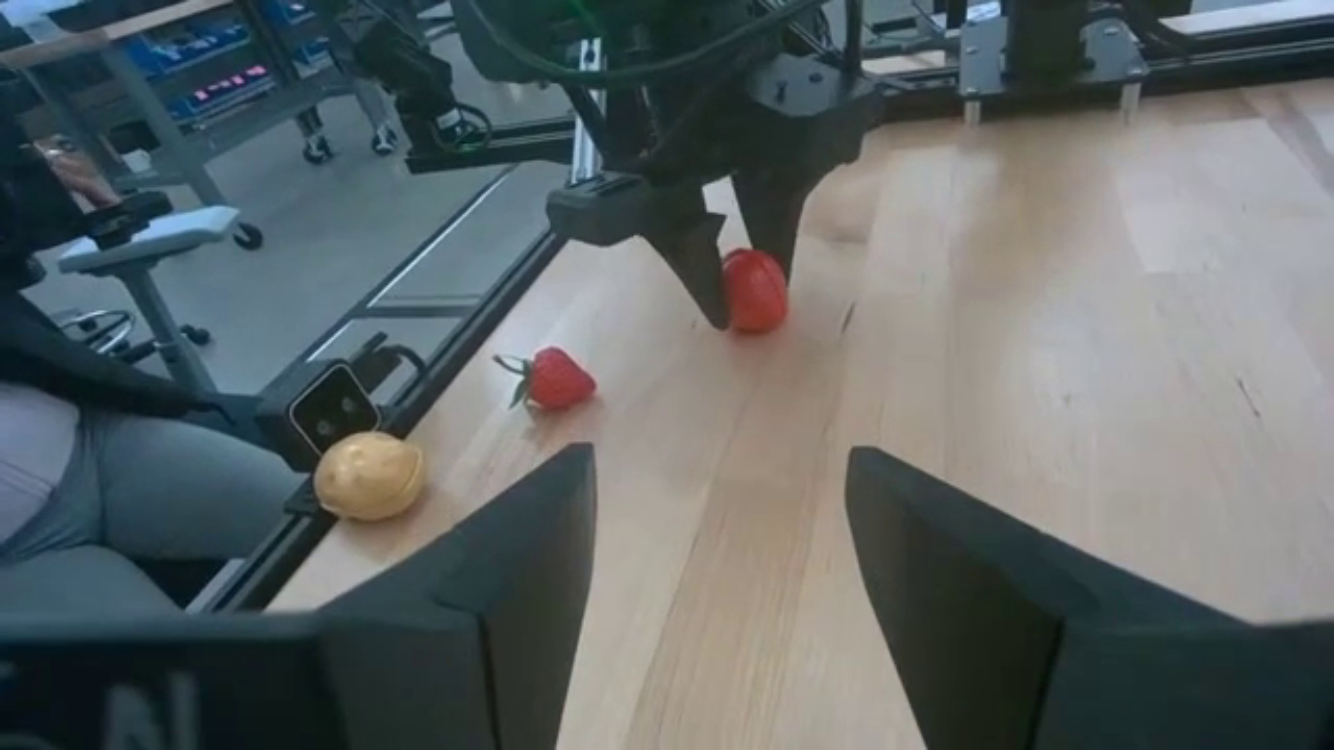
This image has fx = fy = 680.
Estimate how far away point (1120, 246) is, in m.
0.374
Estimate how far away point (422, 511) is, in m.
0.336
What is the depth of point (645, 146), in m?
0.321
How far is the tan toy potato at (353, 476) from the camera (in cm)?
31.8
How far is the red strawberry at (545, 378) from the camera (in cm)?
35.8
